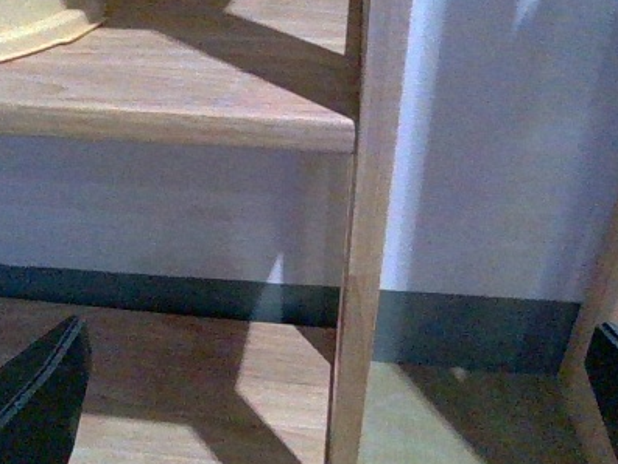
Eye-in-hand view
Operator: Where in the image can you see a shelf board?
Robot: column 187, row 66
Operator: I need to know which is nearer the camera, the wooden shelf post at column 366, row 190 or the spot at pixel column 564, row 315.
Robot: The wooden shelf post at column 366, row 190.
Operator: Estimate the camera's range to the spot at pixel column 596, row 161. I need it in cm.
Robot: About 60.1cm.
